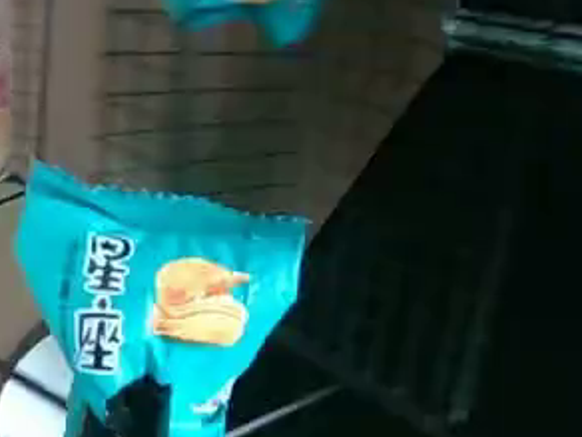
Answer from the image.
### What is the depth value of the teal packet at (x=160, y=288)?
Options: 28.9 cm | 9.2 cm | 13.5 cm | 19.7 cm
13.5 cm

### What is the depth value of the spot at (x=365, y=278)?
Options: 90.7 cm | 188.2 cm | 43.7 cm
90.7 cm

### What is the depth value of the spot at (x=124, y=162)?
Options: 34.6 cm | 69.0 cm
69.0 cm

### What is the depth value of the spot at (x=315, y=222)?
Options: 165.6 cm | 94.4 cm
94.4 cm

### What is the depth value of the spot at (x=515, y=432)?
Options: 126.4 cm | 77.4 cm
77.4 cm

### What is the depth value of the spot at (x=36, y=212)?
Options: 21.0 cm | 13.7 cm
13.7 cm

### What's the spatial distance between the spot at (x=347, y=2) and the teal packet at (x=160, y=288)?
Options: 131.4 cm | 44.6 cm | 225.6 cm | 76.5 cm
76.5 cm

